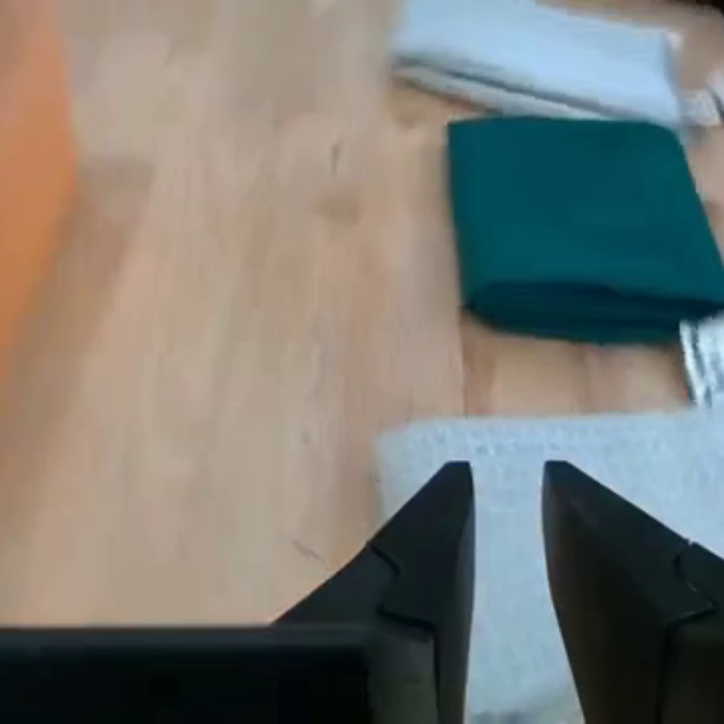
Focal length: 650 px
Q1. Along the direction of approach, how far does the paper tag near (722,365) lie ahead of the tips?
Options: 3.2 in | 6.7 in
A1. 6.7 in

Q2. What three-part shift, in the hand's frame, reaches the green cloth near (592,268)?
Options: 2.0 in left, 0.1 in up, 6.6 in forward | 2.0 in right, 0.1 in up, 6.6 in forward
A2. 2.0 in right, 0.1 in up, 6.6 in forward

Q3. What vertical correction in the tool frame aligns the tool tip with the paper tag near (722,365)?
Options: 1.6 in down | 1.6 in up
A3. 1.6 in down

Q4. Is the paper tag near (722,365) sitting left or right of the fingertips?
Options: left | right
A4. right

